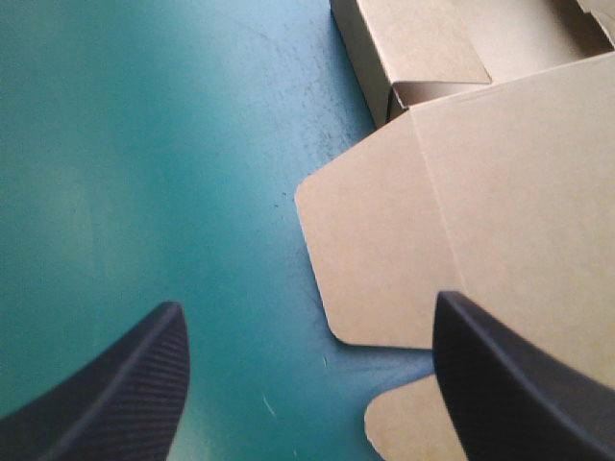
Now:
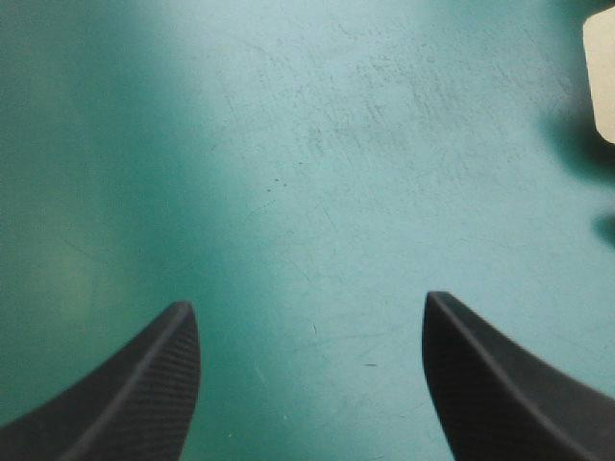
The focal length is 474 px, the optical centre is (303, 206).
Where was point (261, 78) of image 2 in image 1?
[267, 72]
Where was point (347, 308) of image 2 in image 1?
[359, 339]
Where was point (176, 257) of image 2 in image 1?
[182, 280]
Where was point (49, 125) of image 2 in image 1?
[42, 128]
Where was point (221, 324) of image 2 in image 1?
[230, 353]
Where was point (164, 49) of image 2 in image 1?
[160, 37]
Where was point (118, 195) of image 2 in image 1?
[119, 210]
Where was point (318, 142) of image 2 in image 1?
[329, 150]
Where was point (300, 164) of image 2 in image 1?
[309, 175]
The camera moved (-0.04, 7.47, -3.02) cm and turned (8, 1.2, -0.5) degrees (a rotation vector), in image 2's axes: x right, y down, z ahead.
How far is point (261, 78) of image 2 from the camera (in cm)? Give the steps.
Match in image 1: (267, 72)
Lens distortion: small
Without the rotation = (267, 72) rotated by (-8, -1.2, 0.5) degrees = (259, 141)
Disparity in y = 141 − 78 = 63 px
Pixels from centre = 141 − 206 = -65 px
Depth = (focal length × move down − pixels from centre × move ahead) / disparity = (474 × 7.47 − (-65) × (-3.02)) / 63 = (3540.78 − 196.3) / 63 = 3344.48 / 63 = 53.1 cm
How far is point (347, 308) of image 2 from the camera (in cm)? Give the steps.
Match in image 1: (359, 339)
Lens distortion: small
Without the rotation = (359, 339) rotated by (-8, -1.2, 0.5) degrees = (350, 414)
Disparity in y = 414 − 308 = 106 px
Pixels from centre = 414 − 206 = 208 px
Depth = (focal length × move down − pixels from centre × move ahead) / disparity = (474 × 7.47 − 208 × (-3.02)) / 106 = (3540.78 − (-628.16)) / 106 = 4168.94 / 106 = 39.3 cm
